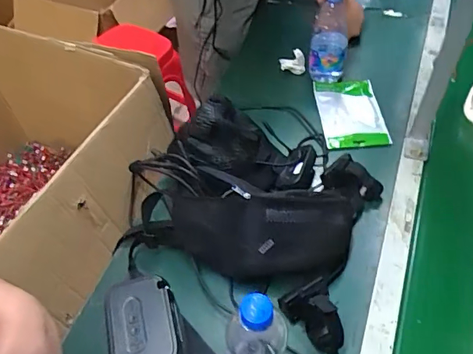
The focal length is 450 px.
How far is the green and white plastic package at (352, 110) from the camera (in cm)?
87.1
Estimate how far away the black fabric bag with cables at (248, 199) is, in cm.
69.7
